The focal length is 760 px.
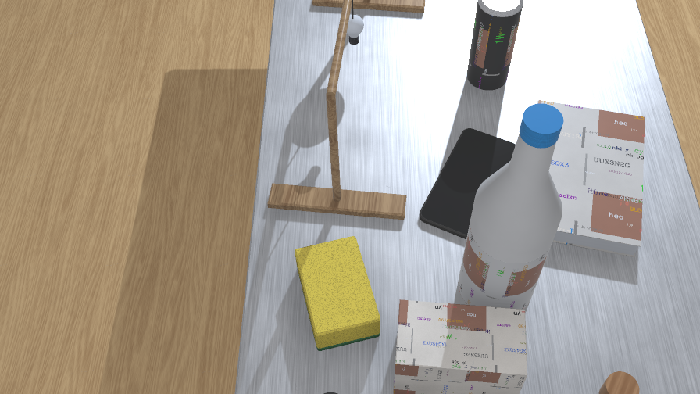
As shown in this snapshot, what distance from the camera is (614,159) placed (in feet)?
2.92

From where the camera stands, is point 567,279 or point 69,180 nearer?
point 567,279

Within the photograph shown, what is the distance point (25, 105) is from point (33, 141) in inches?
5.18

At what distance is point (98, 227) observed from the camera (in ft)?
5.64

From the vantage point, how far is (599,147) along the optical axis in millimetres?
900

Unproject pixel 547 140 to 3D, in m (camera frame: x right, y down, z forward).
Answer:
(0.147, -0.042, 0.564)

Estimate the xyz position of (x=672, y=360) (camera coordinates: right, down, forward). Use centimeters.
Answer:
(32.9, 16.7, 77.1)

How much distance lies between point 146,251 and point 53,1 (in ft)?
3.04

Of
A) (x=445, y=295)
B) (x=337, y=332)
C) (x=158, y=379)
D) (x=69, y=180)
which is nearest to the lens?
(x=337, y=332)

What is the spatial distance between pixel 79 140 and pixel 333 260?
1270 mm

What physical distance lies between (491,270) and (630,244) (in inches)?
8.73

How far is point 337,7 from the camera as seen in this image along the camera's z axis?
3.561 feet

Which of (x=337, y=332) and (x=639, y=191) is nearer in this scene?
(x=337, y=332)

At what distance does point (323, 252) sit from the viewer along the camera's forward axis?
31.71 inches

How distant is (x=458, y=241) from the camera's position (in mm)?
857

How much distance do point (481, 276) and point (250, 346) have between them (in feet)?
0.84

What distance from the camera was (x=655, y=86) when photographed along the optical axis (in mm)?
986

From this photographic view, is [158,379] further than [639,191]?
Yes

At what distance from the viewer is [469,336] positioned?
70.7 centimetres

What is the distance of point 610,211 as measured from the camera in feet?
2.78

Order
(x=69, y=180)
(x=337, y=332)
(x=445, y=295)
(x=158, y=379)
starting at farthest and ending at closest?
(x=69, y=180) → (x=158, y=379) → (x=445, y=295) → (x=337, y=332)

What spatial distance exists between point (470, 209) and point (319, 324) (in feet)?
0.77

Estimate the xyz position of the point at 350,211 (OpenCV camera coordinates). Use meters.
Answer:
(0.000, 0.017, 0.872)
